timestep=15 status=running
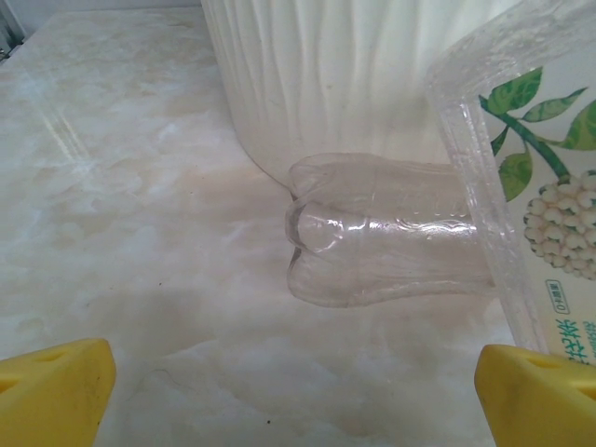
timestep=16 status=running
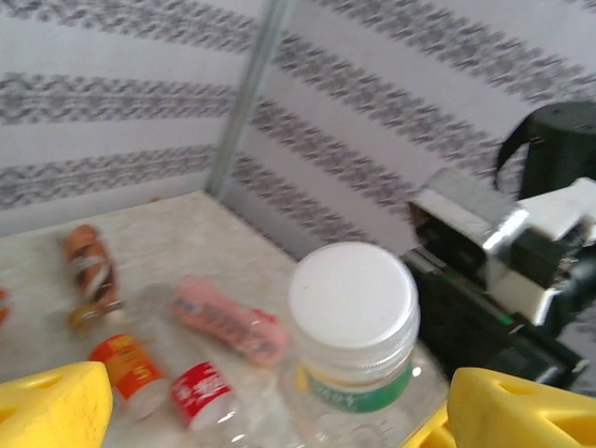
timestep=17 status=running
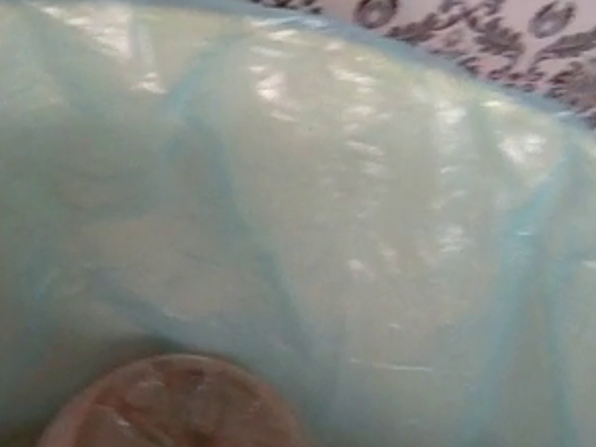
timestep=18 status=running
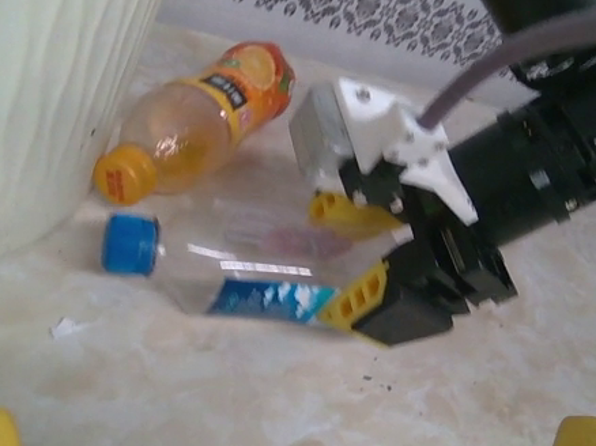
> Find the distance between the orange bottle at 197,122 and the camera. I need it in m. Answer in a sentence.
It's 0.327 m away.
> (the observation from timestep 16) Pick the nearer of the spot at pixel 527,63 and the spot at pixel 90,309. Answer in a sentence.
The spot at pixel 90,309 is closest.
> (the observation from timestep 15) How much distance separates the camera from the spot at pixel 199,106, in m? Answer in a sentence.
It's roughly 0.267 m from the lens.
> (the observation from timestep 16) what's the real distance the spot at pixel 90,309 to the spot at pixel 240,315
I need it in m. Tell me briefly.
roughly 0.190 m
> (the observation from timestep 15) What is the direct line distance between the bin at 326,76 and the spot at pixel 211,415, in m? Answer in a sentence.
They're about 0.133 m apart.
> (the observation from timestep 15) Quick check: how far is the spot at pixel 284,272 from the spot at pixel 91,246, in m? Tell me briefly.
About 0.103 m.
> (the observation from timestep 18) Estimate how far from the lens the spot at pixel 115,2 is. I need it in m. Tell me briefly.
Roughly 0.203 m.
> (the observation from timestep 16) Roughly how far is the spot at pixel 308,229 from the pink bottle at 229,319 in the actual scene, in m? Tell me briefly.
About 0.377 m, straight-line.
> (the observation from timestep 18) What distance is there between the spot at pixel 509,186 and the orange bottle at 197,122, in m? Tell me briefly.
Roughly 0.183 m.
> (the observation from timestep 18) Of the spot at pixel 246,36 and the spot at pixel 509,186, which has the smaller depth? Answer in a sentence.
The spot at pixel 509,186 is in front.
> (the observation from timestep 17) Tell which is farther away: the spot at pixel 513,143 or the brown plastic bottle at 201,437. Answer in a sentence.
The brown plastic bottle at 201,437 is the farther one.
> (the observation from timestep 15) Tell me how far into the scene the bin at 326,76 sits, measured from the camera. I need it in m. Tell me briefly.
Maybe 0.131 m.
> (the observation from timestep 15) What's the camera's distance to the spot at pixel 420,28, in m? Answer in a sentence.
It's roughly 0.109 m from the lens.
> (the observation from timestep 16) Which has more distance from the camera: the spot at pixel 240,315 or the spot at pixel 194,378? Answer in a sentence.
The spot at pixel 240,315 is more distant.
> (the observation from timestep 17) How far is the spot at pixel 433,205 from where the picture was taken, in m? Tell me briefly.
Looks like 0.140 m.
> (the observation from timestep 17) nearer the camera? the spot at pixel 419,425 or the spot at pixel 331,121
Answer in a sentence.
The closer one is the spot at pixel 331,121.
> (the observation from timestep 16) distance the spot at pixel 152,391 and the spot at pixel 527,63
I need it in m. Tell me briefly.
Straight line: 0.682 m.
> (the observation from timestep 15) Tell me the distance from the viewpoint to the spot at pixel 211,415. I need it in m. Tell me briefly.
0.138 m from the camera.
